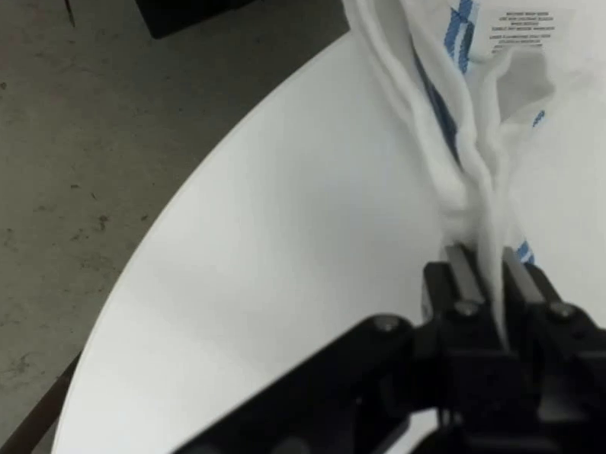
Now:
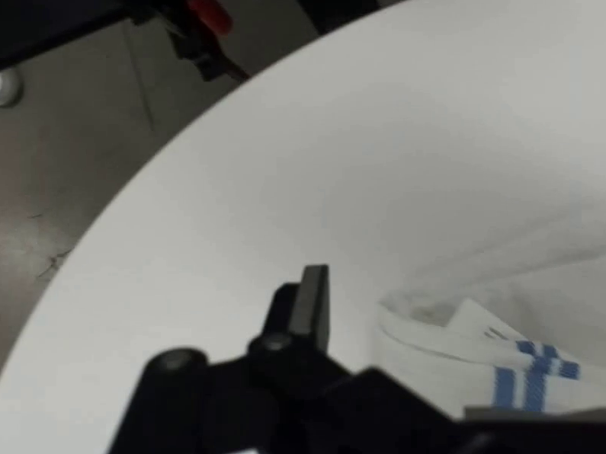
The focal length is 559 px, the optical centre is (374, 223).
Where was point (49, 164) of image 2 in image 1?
out of view
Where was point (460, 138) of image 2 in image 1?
[580, 106]
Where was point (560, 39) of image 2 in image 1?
out of view
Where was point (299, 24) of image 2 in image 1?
out of view
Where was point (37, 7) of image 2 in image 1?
out of view
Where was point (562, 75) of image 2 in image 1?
out of view
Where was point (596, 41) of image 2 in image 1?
out of view
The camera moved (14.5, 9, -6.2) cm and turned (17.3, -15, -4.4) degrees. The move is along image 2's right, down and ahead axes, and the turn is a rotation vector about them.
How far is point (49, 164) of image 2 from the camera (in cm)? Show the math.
In image 1: out of view, so can't triangulate
Depth by eye ≈ 128.1 cm
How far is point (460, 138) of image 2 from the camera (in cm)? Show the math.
In image 1: (580, 106)
Lens distortion: small
Corrected for the turn = (580, 106) rotated by (-17.3, 15, 4.4) degrees = (768, 297)
Parallax in x = 768 - 460 = 308 px
Pixels from centre = 768 - 374 = 394 px
Depth = (focal length × move right - pixels from centre × move ahead) / parallax = (559 × 14.5 - 394 × (-6.2)) / 308 = (8105.5 - (-2442.8)) / 308 = 10548.3 / 308 = 34.2 cm
